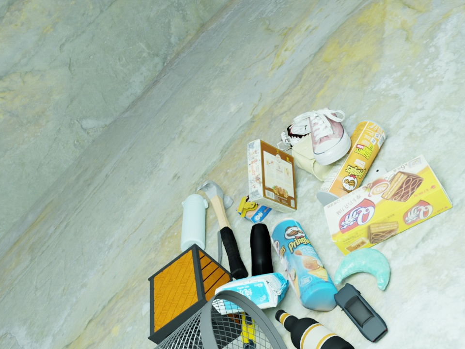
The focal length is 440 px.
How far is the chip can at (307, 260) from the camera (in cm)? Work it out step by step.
Opposite edges: (281, 220), (329, 311)
Actual size across the line of sight ≈ 20.8 cm
Apparent size = √((329 − 281)² + (311 − 220)²) = 103 px
Depth = focal length × actual size / apparent size = 440 × 20.8 / 103 = 88.9 cm
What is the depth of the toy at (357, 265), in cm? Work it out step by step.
Opposite edges: (334, 275), (390, 274)
Actual size across the line of sight ≈ 10.5 cm
Apparent size = √((390 − 334)² + (275 − 274)²) = 56 px
Depth = focal length × actual size / apparent size = 440 × 10.5 / 56 = 82.5 cm
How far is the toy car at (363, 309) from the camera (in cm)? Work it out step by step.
Opposite edges: (340, 289), (381, 337)
Actual size across the line of sight ≈ 10.8 cm
Apparent size = √((381 − 340)² + (337 − 289)²) = 63 px
Depth = focal length × actual size / apparent size = 440 × 10.8 / 63 = 75.4 cm
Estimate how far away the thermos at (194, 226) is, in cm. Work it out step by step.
Opposite edges: (191, 194), (189, 247)
Actual size across the line of sight ≈ 15.3 cm
Apparent size = √((191 − 189)² + (247 − 194)²) = 53 px
Depth = focal length × actual size / apparent size = 440 × 15.3 / 53 = 127.0 cm
